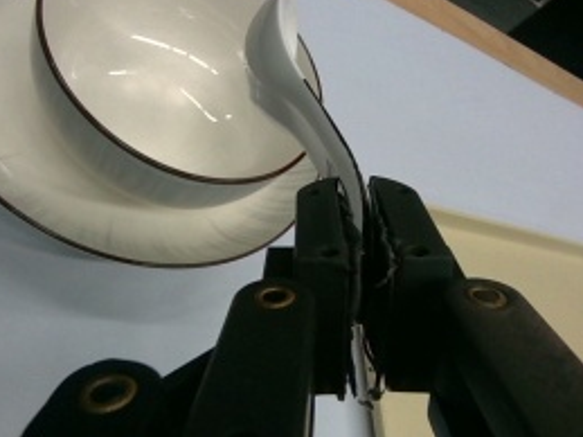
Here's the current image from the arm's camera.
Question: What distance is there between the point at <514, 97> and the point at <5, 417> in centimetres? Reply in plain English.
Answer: The distance is about 50.7 cm.

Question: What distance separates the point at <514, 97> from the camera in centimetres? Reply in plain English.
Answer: I'd estimate 50.1 cm.

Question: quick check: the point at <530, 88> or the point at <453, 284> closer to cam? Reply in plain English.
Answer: The point at <453, 284> is in front.

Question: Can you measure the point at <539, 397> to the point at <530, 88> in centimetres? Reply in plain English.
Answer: About 56.6 cm apart.

